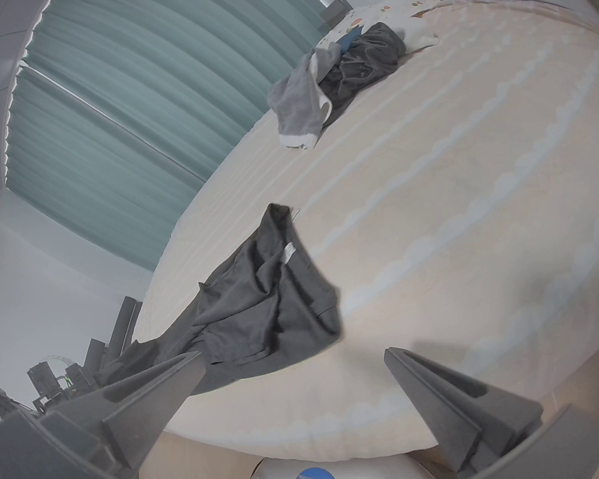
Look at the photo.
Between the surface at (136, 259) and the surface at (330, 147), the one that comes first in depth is the surface at (330, 147).
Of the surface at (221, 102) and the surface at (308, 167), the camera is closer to the surface at (308, 167).
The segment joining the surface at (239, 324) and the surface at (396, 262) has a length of 7.0 in.
